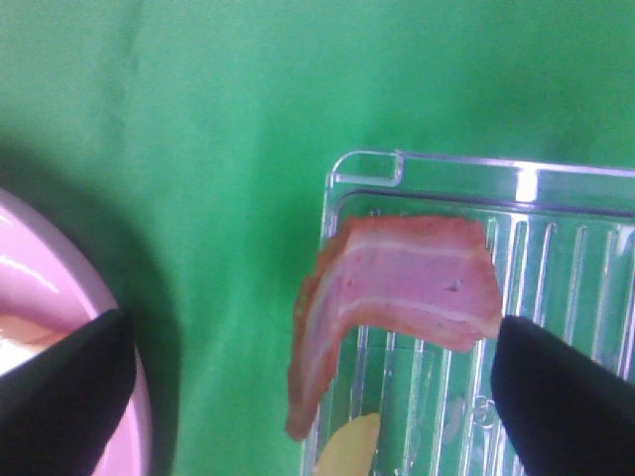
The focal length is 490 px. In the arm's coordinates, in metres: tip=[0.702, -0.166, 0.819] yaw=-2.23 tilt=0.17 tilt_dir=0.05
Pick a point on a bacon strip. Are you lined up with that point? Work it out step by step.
Bacon strip: at (398, 288)
Going straight down, the gripper lands at: (324, 315)
Gap right in the picture ≈ 0.025 m
Gap up in the picture ≈ -0.010 m, after correcting for the viewing angle (in raw pixels, the point is above the landing spot)
Picture right, in the arm's axes = (cos(yaw), sin(yaw)) = (cos(-2.23), sin(-2.23)) = (-0.612, -0.790)
Picture up, in the arm's axes = (-sin(yaw), cos(yaw)) = (0.790, -0.612)
Move = gap right × picture right + gap up × picture up = 0.025 × (-0.612, -0.790) + (-0.010) × (0.790, -0.612) = (-0.023, -0.014) m
Goal = tip + move = (0.702, -0.166) + (-0.023, -0.014) = (0.679, -0.180) m
Length of the move = √((-0.023)² + (-0.014)²) = 0.027 m
Lined up (within 0.02 m)? 0.027 ≥ 0.02, so no
